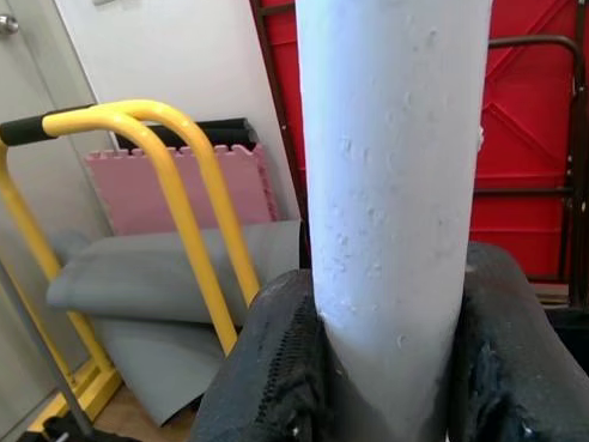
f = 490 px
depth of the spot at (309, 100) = 6.2 centimeters
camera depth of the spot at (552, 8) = 77.9 centimeters
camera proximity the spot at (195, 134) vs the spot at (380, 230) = the spot at (380, 230)
